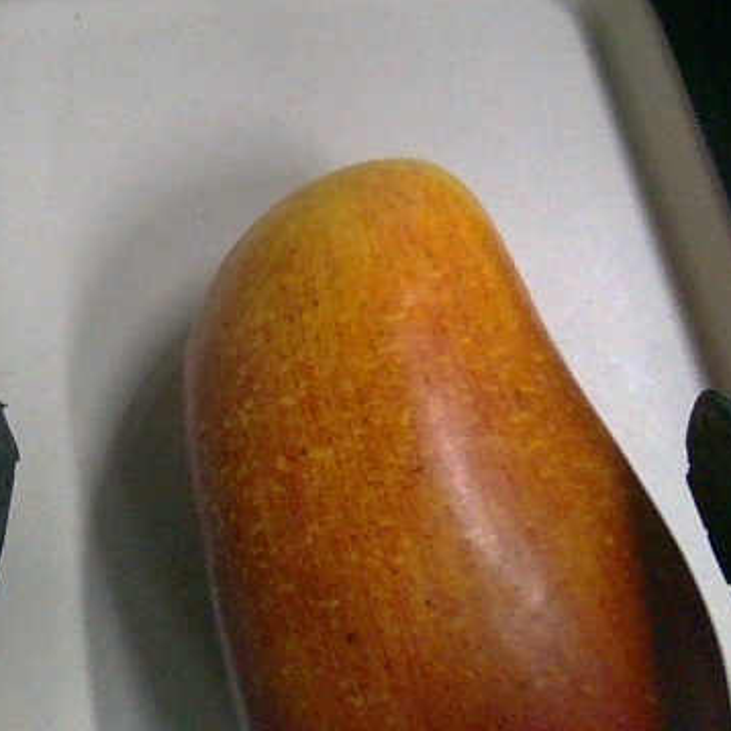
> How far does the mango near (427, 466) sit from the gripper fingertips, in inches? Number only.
0.5
